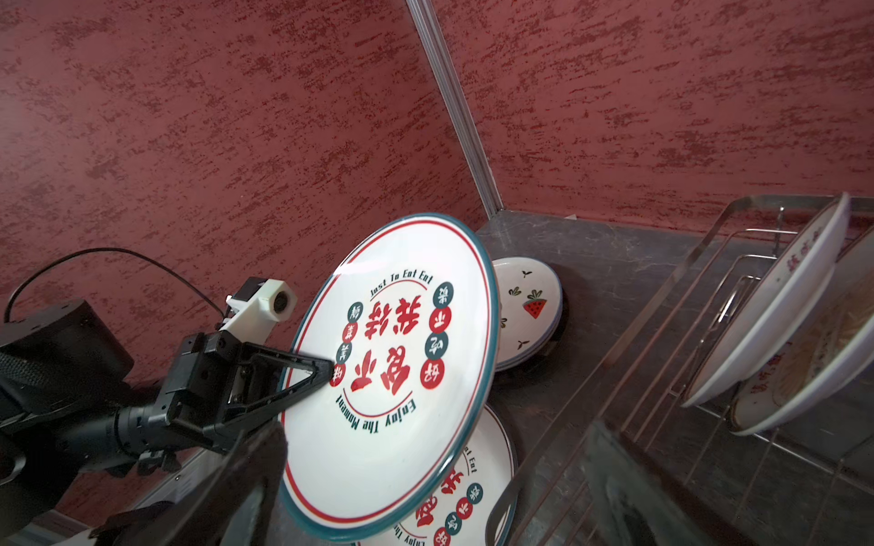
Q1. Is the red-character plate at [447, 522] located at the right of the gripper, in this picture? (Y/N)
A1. Y

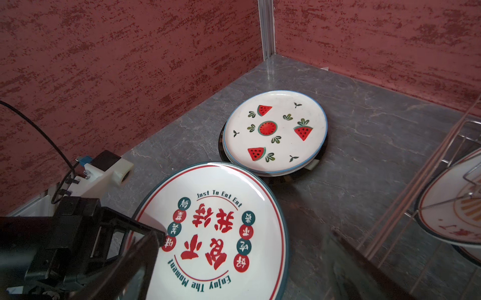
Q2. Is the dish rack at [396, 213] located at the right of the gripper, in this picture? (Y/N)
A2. Y

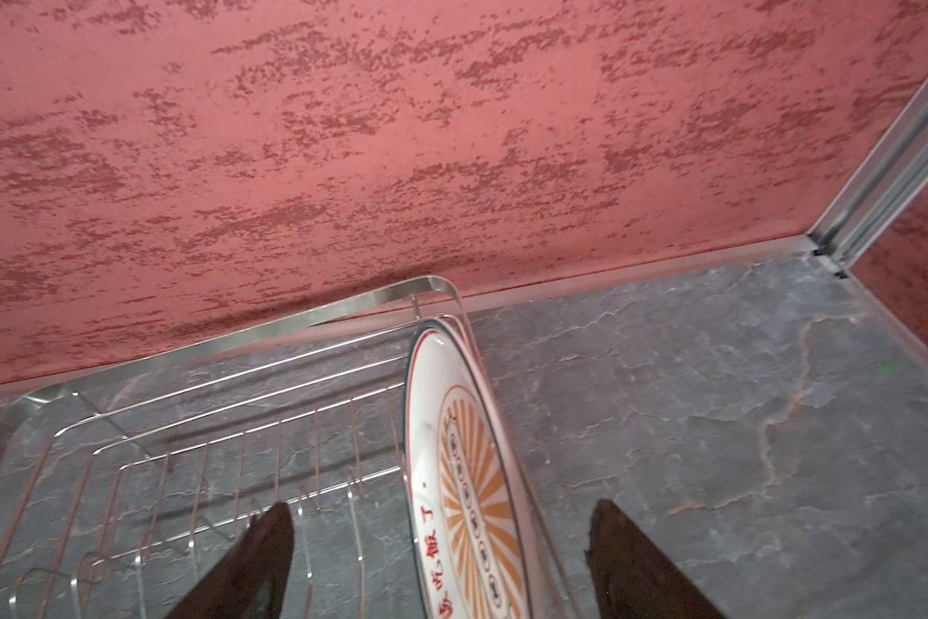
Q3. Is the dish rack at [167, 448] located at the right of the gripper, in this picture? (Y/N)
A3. N

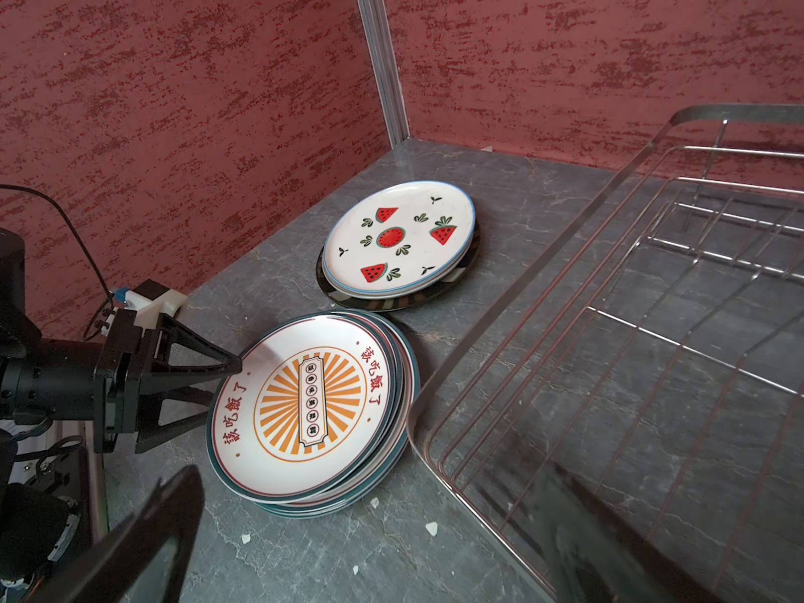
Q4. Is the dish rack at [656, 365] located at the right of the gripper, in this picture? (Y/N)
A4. Y

